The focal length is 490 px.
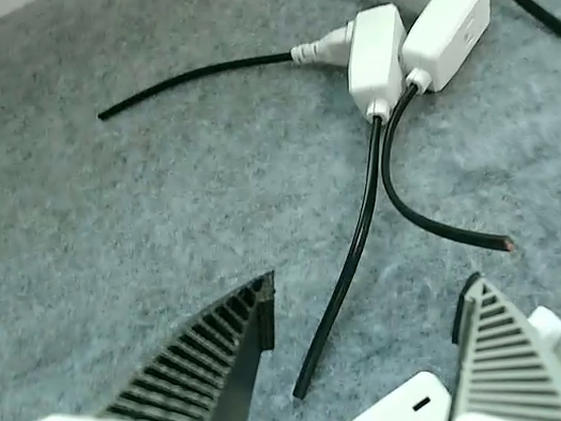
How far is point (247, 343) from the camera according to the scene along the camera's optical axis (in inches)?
4.43

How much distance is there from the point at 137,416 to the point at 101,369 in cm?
20.8

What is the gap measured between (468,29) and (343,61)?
0.074m

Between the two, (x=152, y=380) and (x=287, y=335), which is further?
(x=287, y=335)

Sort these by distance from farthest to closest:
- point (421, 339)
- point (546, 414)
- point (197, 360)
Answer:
1. point (421, 339)
2. point (197, 360)
3. point (546, 414)

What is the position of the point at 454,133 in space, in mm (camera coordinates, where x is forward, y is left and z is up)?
(259, -93, 41)

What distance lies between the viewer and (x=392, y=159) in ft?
0.867

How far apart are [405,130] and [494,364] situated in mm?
196

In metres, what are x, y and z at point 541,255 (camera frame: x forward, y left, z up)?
(0.223, -0.120, -0.021)

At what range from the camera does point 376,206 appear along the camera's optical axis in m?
0.256

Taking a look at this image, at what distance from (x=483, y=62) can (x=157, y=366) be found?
251 millimetres

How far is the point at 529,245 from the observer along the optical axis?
22.6 cm

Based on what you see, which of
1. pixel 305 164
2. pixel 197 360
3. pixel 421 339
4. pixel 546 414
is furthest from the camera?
pixel 305 164

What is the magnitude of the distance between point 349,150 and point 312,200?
3.7 cm

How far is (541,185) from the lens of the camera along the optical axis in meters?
0.235

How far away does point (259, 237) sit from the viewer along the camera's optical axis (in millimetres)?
274

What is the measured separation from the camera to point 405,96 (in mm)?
269

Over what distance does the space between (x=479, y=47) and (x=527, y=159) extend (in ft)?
0.253

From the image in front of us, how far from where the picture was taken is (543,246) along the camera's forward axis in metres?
0.224

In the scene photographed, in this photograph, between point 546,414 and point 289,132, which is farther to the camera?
point 289,132

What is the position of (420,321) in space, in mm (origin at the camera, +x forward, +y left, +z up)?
(227, -65, -52)

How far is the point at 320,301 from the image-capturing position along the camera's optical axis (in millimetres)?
247

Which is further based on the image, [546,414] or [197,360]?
[197,360]
